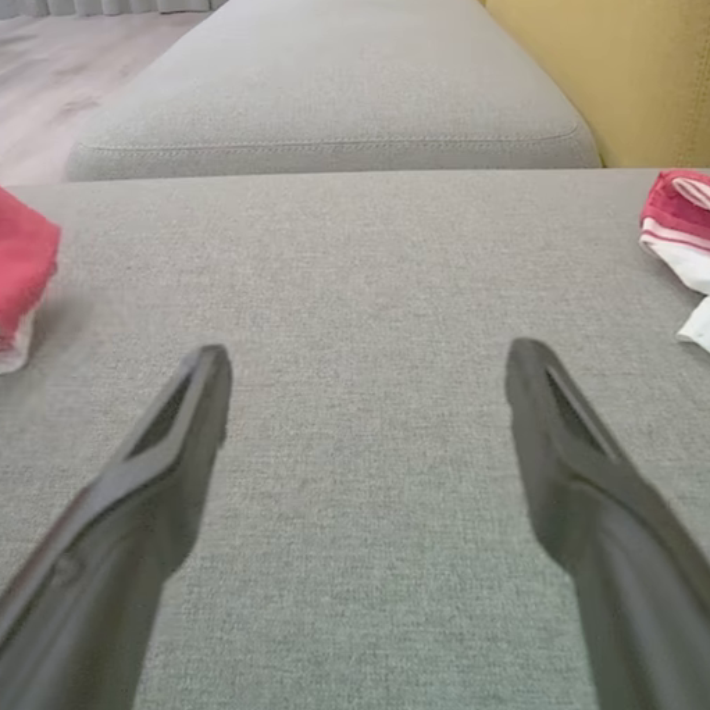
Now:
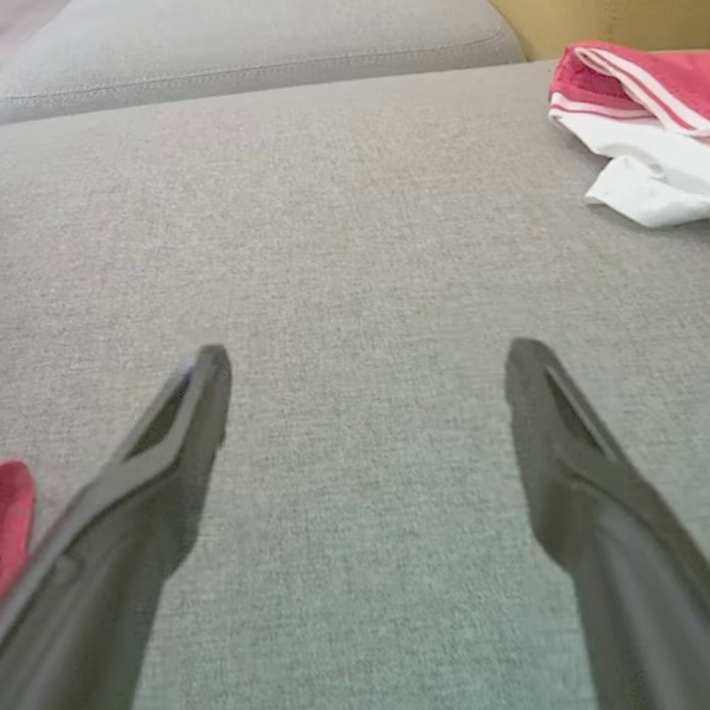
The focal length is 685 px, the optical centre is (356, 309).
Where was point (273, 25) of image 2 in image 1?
[354, 102]
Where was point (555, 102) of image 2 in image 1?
[646, 227]
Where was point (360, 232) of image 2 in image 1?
[446, 346]
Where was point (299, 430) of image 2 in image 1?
[381, 561]
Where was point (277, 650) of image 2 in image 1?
out of view
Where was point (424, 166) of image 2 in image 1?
[510, 279]
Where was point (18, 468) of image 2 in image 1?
hidden
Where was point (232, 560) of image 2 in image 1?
[308, 701]
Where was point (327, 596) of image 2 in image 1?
out of view
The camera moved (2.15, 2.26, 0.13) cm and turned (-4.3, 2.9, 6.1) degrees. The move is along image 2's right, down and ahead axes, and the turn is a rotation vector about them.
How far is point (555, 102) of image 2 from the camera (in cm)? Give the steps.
Match in image 1: (646, 227)
Lens distortion: small
Corrected for the turn = (646, 227) rotated by (4.3, -2.9, -6.1) degrees = (597, 148)
Disparity in y = 148 - 102 = 46 px
Pixels from centre = 148 - 309 = -161 px
Depth = (focal length · move down - pixels from centre · move ahead) / disparity = (685 · 2.26 - (-161) · 0.13) / 46 = (1548.1 - (-20.93)) / 46 = 1569.03 / 46 = 34.1 cm
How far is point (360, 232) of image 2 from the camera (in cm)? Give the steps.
Match in image 1: (446, 346)
Lens distortion: small
Corrected for the turn = (446, 346) rotated by (4.3, -2.9, -6.1) degrees = (412, 287)
Disparity in y = 287 - 232 = 55 px
Pixels from centre = 287 - 309 = -22 px
Depth = (focal length · move down - pixels from centre · move ahead) / disparity = (685 · 2.26 - (-22) · 0.13) / 55 = (1548.1 - (-2.86)) / 55 = 1550.96 / 55 = 28.2 cm
